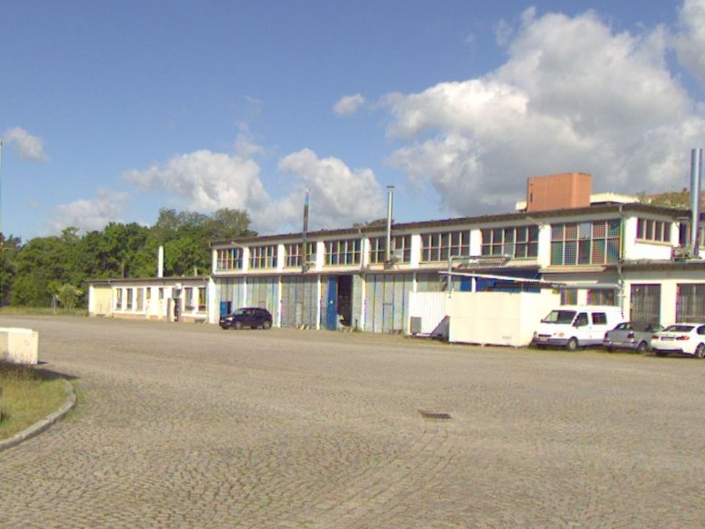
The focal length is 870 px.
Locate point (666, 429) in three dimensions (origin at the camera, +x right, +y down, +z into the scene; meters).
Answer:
(4.05, 2.12, 12.45)

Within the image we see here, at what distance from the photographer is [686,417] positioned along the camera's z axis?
13.9 metres

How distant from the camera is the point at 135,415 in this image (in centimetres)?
1140

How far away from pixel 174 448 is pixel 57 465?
5.18 feet

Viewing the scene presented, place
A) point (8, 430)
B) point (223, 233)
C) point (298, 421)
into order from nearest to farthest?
point (8, 430)
point (298, 421)
point (223, 233)

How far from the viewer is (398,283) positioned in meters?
62.0

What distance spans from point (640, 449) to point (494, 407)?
14.9 ft

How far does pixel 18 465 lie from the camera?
756 centimetres

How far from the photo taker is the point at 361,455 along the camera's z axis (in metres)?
9.62

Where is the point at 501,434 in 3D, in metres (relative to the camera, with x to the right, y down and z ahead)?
(1.90, 2.15, 11.92)

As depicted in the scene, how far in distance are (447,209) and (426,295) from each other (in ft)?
24.3

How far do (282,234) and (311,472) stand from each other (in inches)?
2506

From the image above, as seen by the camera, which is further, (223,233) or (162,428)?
(223,233)

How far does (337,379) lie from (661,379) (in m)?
7.60

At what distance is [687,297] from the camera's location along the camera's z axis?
47.1 metres

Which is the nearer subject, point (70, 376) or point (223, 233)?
point (70, 376)

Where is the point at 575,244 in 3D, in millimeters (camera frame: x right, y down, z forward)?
(12140, -990, 52500)

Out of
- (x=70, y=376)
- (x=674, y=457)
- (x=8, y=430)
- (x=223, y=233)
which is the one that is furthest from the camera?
(x=223, y=233)

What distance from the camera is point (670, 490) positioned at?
8.19 metres

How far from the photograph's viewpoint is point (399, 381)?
762 inches

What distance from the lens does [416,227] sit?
6109cm

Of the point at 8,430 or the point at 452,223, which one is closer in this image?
the point at 8,430

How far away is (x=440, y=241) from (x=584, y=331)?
16.1 meters
